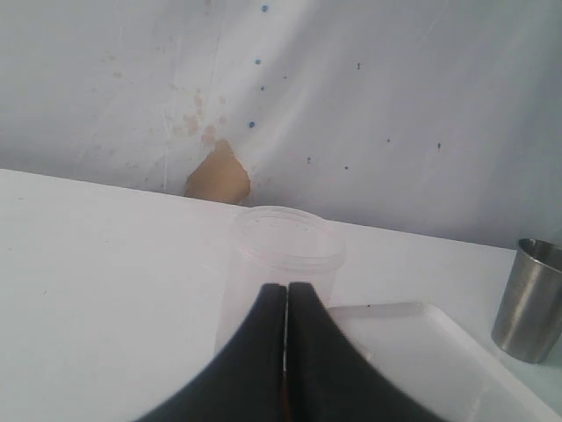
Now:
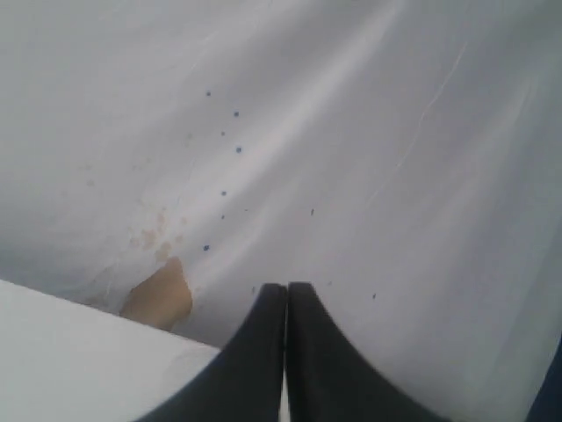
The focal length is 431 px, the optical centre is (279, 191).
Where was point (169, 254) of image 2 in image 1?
[215, 137]
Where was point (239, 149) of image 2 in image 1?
[265, 8]
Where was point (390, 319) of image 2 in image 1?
[455, 168]
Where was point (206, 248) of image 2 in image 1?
[252, 125]
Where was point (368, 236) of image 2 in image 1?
[424, 82]
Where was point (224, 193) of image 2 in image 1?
[258, 62]
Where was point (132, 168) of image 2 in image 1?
[156, 51]
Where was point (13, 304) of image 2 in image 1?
[79, 204]
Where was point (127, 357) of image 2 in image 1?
[196, 237]
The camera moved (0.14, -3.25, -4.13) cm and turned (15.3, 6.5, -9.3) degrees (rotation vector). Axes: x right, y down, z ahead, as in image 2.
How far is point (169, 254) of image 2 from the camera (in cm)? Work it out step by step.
In image 1: (215, 137)
Lens distortion: small
Without the rotation = (215, 137) rotated by (-15.3, -6.5, 9.3) degrees = (164, 239)
Disparity in y = 239 - 254 = -15 px
Pixels from centre = 239 - 191 = 48 px
Depth = (focal length × move down - pixels from centre × move ahead) / disparity = (431 × (-3.25) - 48 × (-4.13)) / (-15) = (-1400.75 - (-198.24)) / (-15) = -1202.51 / (-15) = 80.2 cm
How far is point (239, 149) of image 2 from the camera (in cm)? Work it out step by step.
In image 1: (265, 8)
Lens distortion: small
Without the rotation = (265, 8) rotated by (-15.3, -6.5, 9.3) degrees = (237, 128)
Disparity in y = 128 - 149 = -21 px
Pixels from centre = 128 - 191 = -63 px
Depth = (focal length × move down - pixels from centre × move ahead) / disparity = (431 × (-3.25) - (-63) × (-4.13)) / (-21) = (-1400.75 - 260.19) / (-21) = -1660.94 / (-21) = 79.1 cm
